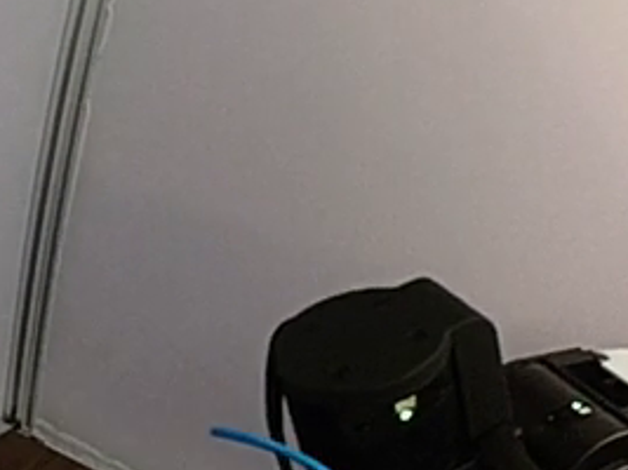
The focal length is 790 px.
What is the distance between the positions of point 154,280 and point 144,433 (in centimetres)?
18.9

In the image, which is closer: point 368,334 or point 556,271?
point 368,334

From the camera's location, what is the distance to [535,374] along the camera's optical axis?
32.0 centimetres

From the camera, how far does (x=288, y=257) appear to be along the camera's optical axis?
810 mm

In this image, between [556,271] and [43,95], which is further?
[43,95]

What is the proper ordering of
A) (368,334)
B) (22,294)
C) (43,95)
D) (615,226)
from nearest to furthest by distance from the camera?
1. (368,334)
2. (615,226)
3. (43,95)
4. (22,294)

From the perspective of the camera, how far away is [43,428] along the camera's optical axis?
937 millimetres

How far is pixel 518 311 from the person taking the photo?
29.53 inches

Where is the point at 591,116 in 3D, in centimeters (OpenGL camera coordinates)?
(25.8, 10.9, -70.0)

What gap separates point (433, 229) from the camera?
76.1cm

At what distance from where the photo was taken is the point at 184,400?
875 mm

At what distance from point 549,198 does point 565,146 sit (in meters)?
0.05

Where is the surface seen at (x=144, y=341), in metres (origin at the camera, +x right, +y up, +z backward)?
(-0.191, -0.122, -0.879)

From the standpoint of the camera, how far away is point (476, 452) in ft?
0.87

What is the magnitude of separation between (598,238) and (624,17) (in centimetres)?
20.8

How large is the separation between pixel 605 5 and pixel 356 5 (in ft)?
0.79

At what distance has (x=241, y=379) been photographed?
84.9cm

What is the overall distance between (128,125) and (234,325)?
24.5 centimetres

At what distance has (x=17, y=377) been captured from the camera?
915 mm

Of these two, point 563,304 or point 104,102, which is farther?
point 104,102

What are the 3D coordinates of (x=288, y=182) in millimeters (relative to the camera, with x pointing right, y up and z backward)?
(-26, 53, -797)

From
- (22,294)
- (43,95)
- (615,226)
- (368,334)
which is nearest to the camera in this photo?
(368,334)

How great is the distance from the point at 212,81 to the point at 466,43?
26.3 centimetres
